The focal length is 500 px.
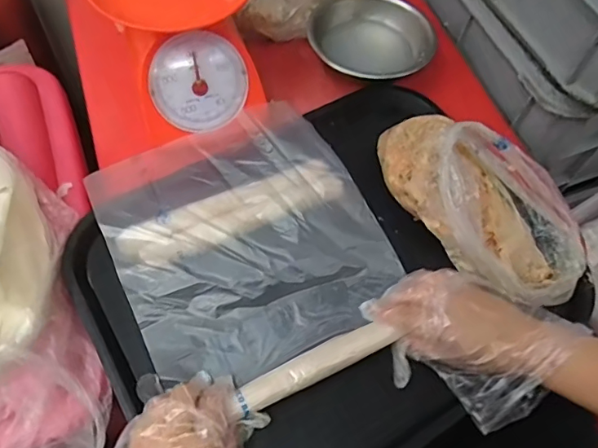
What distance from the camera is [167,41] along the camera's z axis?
51.7 cm

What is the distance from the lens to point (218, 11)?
49.6 cm

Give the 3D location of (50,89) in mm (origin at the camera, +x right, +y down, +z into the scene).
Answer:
(-301, -163, 605)

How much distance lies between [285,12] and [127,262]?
0.36 meters

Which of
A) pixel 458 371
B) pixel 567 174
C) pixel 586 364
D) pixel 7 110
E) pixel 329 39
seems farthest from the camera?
pixel 567 174

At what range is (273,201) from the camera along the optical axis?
1.678ft

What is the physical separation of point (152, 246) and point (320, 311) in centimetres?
17.1

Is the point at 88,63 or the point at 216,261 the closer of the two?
the point at 216,261

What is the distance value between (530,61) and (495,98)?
0.08 metres

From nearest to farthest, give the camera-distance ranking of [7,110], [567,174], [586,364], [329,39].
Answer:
1. [586,364]
2. [7,110]
3. [329,39]
4. [567,174]

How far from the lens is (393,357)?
1.488 feet

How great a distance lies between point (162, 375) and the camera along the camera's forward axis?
44.1 centimetres

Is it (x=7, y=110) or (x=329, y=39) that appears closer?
(x=7, y=110)

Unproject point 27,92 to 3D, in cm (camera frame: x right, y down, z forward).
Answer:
(-31.8, -15.4, 58.6)

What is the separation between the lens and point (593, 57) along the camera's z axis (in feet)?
1.68

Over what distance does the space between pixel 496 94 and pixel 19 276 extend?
1.935 feet

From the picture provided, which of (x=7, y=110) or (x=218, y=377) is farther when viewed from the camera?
(x=7, y=110)

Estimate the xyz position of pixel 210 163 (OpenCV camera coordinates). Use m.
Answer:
(-0.094, -0.065, 0.534)

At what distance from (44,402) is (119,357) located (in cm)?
6.5

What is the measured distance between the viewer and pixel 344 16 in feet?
2.02

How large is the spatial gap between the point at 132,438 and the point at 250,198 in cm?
24.3

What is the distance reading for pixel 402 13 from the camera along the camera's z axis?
0.63m

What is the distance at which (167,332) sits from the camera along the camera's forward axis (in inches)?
18.11
